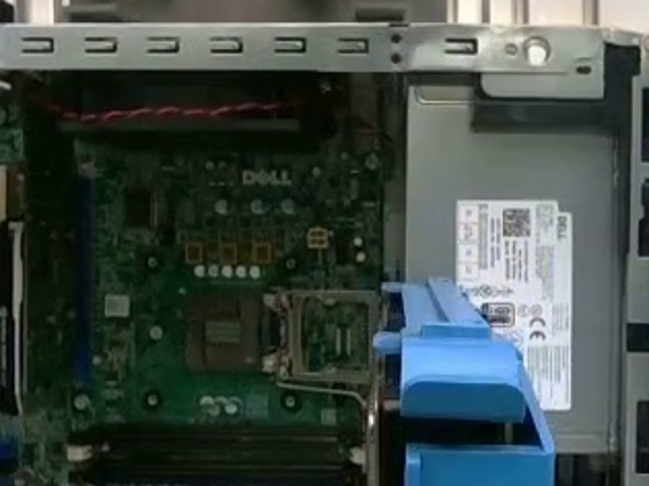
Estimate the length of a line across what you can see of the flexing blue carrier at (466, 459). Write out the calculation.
Real span ~ 2.1 cm
Endpoints: (404, 465), (552, 453)
Span in the image = sqrt((552 - 404)**2 + (465 - 453)**2) = 148 px
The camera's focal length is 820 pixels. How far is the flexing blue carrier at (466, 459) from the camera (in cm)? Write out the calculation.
Depth = focal length * real span / span in the image = 820 * 2.1 / 148 = 11.6 cm
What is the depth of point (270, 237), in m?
0.441
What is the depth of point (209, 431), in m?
0.440
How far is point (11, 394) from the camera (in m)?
0.373
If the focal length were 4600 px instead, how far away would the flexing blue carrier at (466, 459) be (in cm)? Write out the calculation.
Depth = focal length * real span / span in the image = 4600 * 2.1 / 148 = 65.3 cm
